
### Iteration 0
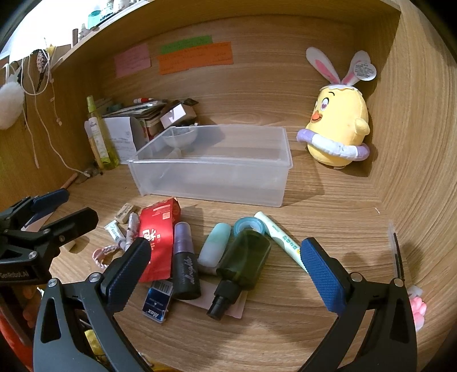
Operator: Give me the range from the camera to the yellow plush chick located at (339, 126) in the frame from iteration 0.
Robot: 25.1 cm

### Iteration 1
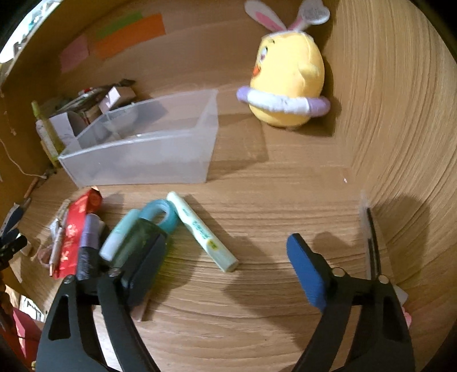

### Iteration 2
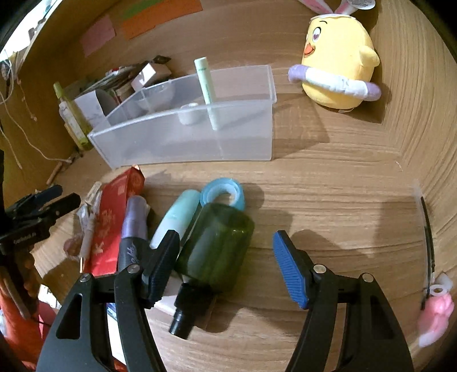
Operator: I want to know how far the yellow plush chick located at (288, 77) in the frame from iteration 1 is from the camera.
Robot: 19.8 cm

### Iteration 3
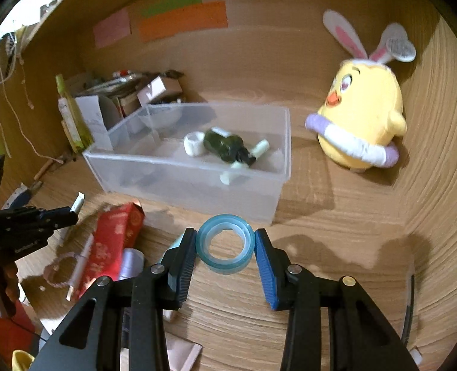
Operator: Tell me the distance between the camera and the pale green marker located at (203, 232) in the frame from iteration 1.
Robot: 15.2 cm

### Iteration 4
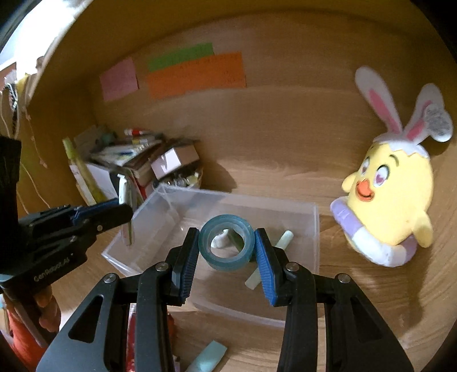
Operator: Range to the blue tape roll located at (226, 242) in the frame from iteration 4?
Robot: 25.8 cm
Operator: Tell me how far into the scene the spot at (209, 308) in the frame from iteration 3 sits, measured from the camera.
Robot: 13.5 cm
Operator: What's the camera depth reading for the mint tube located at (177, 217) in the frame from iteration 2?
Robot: 14.1 cm
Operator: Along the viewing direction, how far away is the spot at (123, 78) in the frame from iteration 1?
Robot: 33.5 cm
